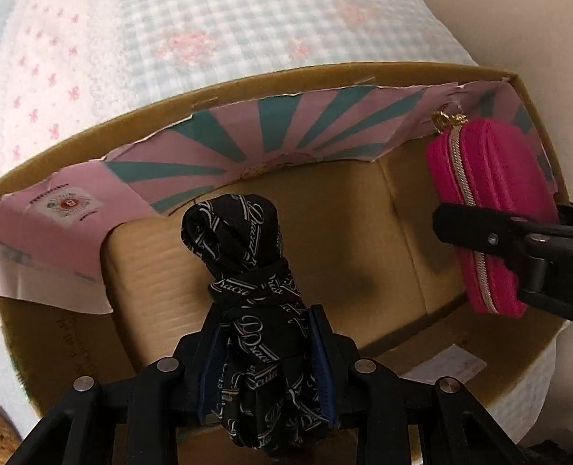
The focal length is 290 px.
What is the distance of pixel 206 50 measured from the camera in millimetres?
225

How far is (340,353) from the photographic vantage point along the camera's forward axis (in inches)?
3.41

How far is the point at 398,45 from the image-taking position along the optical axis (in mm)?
266

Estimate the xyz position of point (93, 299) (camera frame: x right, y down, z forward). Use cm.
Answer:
(-11.4, 3.7, 13.7)

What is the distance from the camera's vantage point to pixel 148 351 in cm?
15.0

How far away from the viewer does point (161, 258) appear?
0.525 feet

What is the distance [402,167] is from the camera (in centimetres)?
20.1

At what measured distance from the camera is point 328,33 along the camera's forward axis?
0.254 metres

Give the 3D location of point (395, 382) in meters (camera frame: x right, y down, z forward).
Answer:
(0.032, 0.042, 0.069)

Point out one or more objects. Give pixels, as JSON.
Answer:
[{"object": "pouch", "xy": [500, 168]}, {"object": "open cardboard box", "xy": [315, 77]}, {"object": "blue checked quilt", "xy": [223, 11]}]

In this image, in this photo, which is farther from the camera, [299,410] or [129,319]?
[129,319]

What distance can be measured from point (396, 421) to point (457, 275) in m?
0.176

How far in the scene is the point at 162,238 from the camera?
16.3cm

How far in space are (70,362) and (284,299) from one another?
0.112 metres

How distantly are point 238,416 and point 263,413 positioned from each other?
0.038 ft

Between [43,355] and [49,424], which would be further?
[43,355]

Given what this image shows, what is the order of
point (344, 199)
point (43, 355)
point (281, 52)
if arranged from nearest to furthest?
point (43, 355) → point (344, 199) → point (281, 52)

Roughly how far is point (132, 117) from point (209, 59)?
0.571 feet
